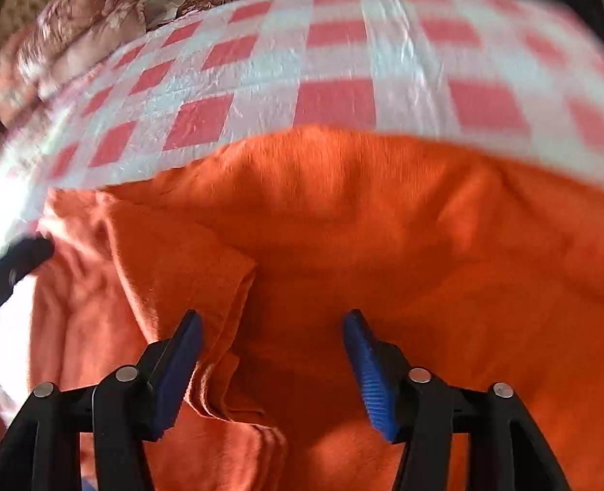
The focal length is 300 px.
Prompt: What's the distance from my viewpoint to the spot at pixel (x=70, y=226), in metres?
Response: From the lens, the spot at pixel (x=70, y=226) is about 0.155 metres away.

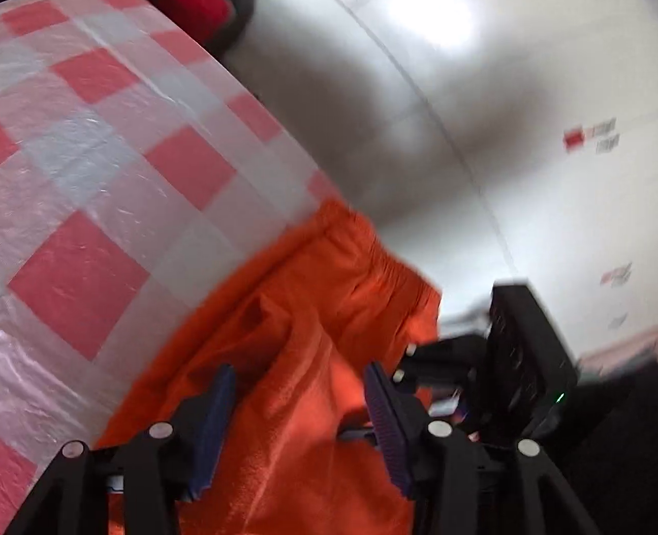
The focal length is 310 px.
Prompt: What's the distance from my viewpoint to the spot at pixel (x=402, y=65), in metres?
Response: From the lens, the spot at pixel (x=402, y=65) is about 0.886 metres away.

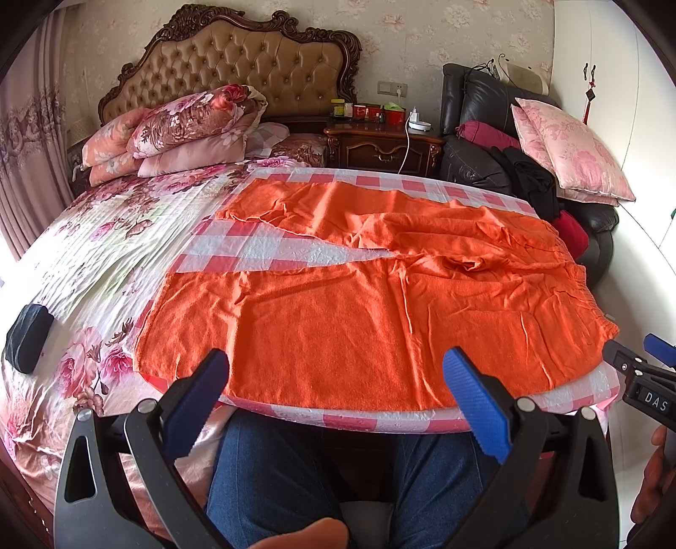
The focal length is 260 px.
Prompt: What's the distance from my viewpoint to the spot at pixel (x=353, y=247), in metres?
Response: From the lens, the spot at pixel (x=353, y=247) is about 0.432 metres away.

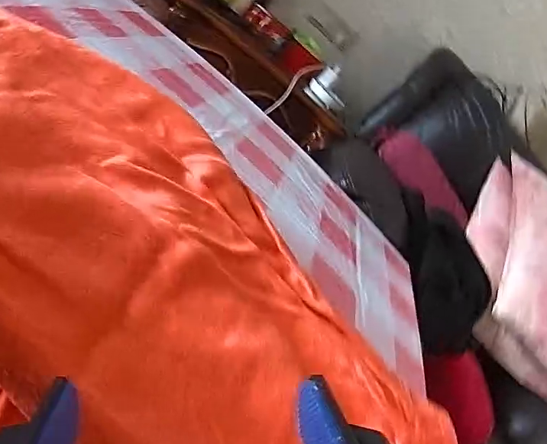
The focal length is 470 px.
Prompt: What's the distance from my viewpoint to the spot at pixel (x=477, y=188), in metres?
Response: From the lens, the spot at pixel (x=477, y=188) is about 1.317 metres away.

